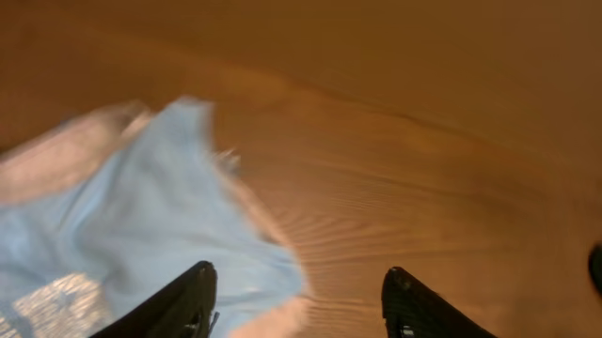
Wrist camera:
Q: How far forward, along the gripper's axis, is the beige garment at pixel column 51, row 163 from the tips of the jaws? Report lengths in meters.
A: 0.165
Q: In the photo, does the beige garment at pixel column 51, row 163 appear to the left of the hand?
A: yes
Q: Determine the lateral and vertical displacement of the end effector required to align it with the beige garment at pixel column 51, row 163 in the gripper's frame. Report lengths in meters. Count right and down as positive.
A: -0.215, 0.038
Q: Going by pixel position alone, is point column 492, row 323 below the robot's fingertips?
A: yes
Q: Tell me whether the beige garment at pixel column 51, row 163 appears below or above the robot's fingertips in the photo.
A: above
